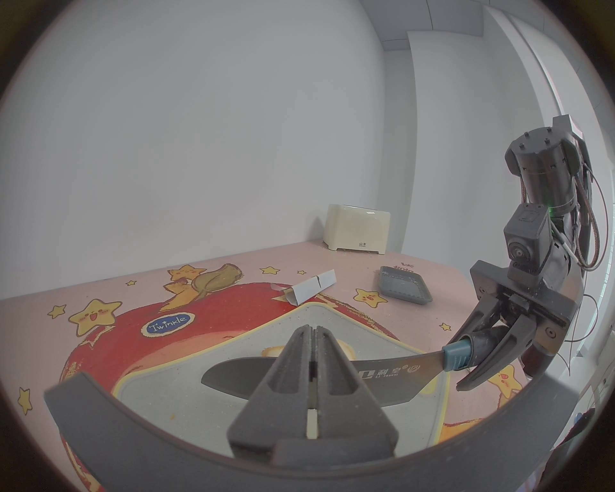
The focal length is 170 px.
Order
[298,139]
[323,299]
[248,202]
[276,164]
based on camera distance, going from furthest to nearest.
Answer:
[298,139] → [276,164] → [248,202] → [323,299]

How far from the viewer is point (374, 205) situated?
4.631 feet

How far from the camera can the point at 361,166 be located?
99.0 centimetres

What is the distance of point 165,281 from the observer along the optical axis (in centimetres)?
22.9

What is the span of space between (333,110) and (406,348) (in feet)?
2.817

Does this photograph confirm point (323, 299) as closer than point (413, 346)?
No

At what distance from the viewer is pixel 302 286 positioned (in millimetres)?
246

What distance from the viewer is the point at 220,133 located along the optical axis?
304 millimetres

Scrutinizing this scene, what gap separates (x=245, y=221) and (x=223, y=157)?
16.5cm

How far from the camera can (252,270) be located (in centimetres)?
33.7

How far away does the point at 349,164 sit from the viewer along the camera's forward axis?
843 mm

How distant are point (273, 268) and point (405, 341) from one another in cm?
27.9

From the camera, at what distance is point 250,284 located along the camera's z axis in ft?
0.907

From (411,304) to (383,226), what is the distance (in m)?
0.379

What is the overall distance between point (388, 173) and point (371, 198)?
1.264ft

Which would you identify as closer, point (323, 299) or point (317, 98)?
point (323, 299)

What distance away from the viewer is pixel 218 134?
30.1 cm

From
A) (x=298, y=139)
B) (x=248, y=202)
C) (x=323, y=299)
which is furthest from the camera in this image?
(x=298, y=139)

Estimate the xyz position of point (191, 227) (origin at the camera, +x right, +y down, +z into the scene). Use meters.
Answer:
(-0.243, -0.038, 0.307)

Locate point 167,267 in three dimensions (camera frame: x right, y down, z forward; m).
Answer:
(-0.280, 0.045, 0.274)

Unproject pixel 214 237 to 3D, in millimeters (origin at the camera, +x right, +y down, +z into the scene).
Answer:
(-215, -19, 357)

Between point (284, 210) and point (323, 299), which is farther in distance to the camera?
point (284, 210)

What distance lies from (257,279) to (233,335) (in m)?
0.145
